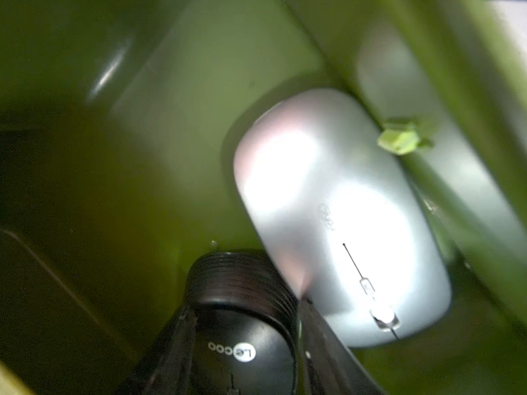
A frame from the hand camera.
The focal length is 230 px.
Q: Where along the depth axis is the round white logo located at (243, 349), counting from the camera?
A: roughly 3.7 inches
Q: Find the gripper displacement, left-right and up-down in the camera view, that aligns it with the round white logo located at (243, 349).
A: left: 0.0 inches; down: 0.4 inches
